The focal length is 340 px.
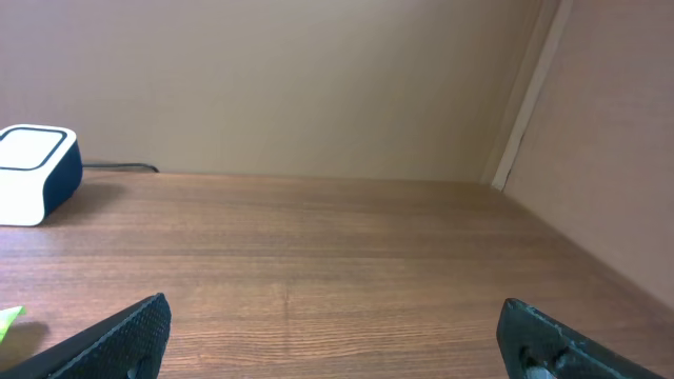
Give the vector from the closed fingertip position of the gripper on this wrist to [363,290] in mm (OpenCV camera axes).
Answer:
(34, 79, 288)

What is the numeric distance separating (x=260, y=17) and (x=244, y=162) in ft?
0.782

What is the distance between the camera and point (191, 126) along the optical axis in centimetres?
56.3

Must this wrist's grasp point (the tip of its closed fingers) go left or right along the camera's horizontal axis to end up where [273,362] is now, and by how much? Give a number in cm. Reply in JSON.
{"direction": "left", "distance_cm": 5.1}

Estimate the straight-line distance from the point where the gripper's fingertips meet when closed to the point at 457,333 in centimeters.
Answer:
30.0

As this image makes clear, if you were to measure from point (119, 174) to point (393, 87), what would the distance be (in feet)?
1.588

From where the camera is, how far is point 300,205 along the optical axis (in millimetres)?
539

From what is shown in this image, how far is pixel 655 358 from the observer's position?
352mm

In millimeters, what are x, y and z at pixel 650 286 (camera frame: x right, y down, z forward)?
(429, 134, 460)

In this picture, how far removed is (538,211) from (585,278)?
0.202m

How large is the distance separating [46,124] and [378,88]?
0.531m

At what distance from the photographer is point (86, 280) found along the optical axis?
1.113 feet

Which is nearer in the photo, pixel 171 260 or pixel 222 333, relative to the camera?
pixel 222 333

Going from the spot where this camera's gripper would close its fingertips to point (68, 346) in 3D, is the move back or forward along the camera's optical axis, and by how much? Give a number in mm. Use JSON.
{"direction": "back", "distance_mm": 31}

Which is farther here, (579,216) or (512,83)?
(512,83)

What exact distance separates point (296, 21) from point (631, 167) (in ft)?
1.786

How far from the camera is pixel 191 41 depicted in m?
0.509

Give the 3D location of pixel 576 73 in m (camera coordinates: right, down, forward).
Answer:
(0.421, -0.200, 0.587)

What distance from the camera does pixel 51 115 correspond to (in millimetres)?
512

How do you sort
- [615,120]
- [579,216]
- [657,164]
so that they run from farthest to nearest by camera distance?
[579,216], [615,120], [657,164]

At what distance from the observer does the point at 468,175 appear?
73.0 centimetres

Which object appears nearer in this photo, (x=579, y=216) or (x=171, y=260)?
(x=171, y=260)

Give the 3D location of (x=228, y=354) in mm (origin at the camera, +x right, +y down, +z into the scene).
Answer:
(-90, 140, 287)

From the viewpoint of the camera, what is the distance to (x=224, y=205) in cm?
50.8

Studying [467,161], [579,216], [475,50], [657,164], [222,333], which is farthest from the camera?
[467,161]

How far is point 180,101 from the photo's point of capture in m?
0.543

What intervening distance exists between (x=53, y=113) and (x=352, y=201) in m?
0.480
